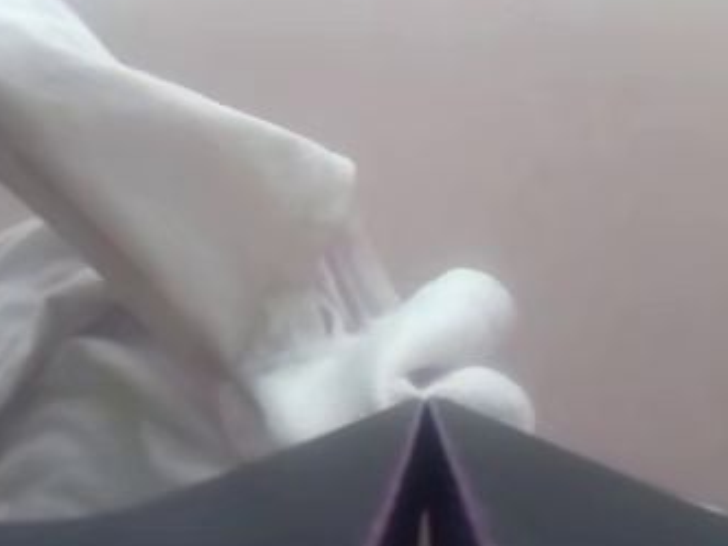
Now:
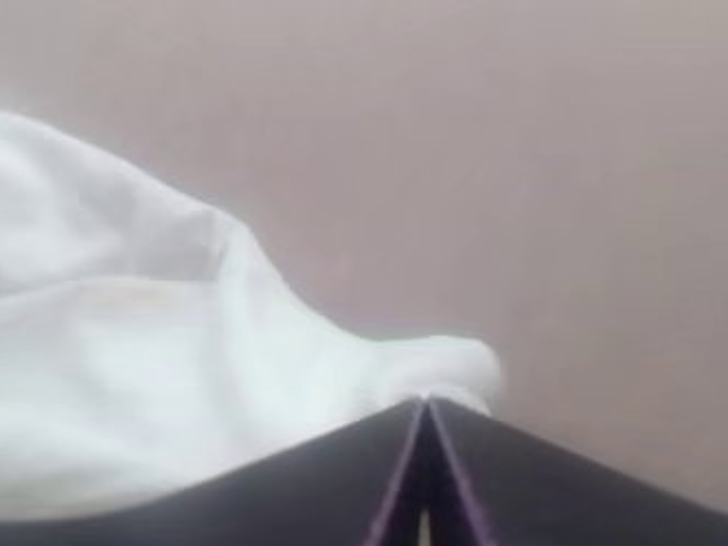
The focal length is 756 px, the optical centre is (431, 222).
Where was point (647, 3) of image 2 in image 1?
[498, 261]
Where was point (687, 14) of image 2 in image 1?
[525, 270]
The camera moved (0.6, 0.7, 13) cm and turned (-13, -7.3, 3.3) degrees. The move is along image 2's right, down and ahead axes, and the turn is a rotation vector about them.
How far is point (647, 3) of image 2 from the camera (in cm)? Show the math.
Same point in image 1: (498, 261)
Lens distortion: too large to triangulate
Estimated depth ≈ 26.0 cm
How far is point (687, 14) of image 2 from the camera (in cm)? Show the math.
Same point in image 1: (525, 270)
Lens distortion: too large to triangulate
Estimated depth ≈ 25.5 cm
